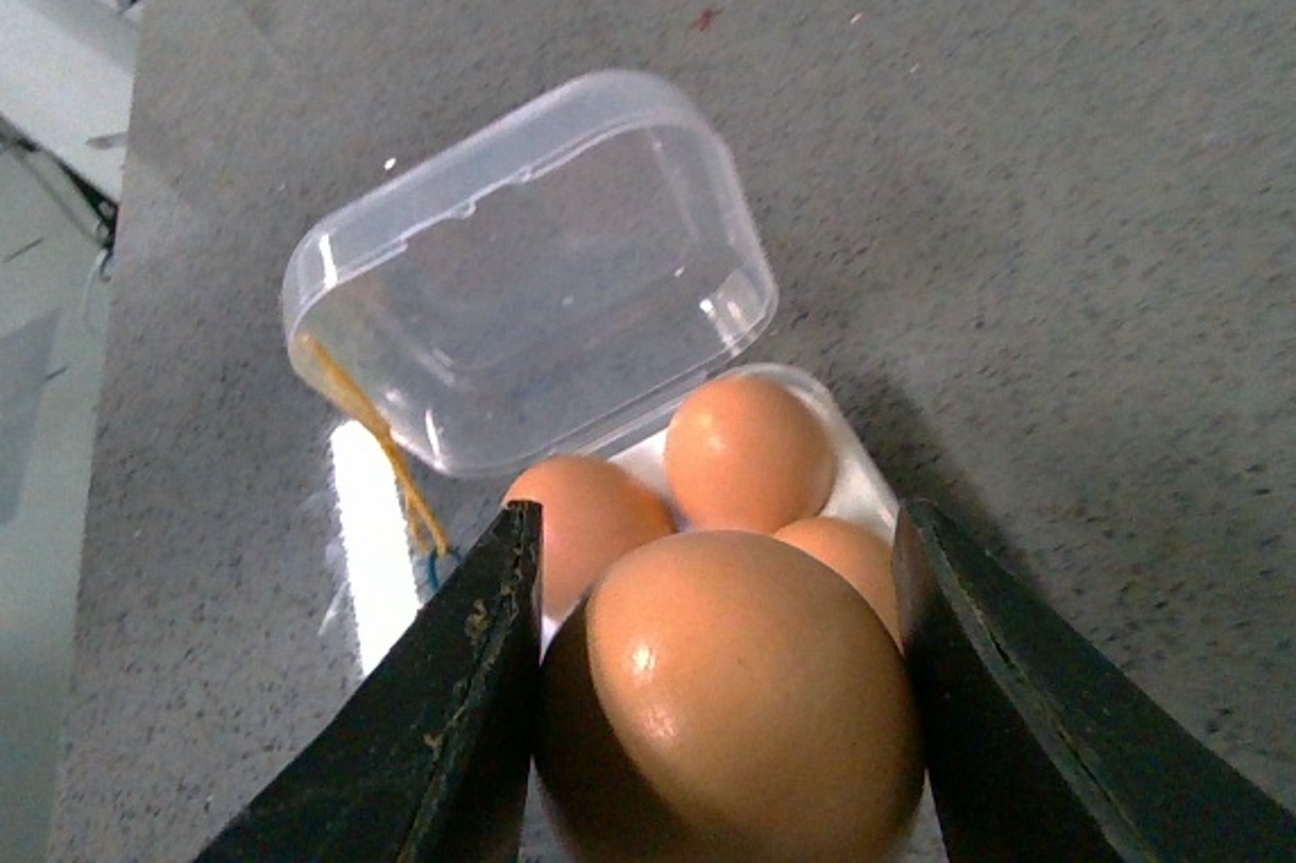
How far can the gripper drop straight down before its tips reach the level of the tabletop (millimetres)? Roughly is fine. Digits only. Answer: 143
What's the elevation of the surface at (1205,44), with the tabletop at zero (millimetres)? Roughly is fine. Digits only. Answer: 0
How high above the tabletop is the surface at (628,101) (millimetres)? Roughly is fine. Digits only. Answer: 133
